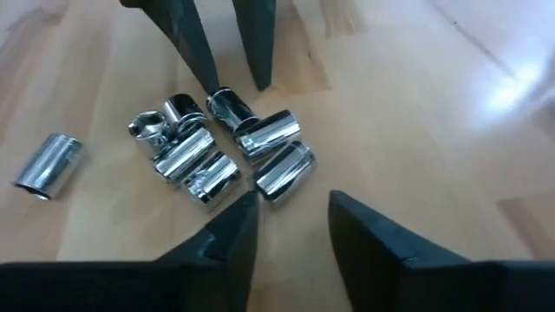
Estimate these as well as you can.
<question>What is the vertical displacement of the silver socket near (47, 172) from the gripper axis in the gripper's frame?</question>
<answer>0.007 m up</answer>
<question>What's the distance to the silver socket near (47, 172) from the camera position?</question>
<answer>about 0.117 m</answer>
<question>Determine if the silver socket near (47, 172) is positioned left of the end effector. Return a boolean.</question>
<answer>true</answer>
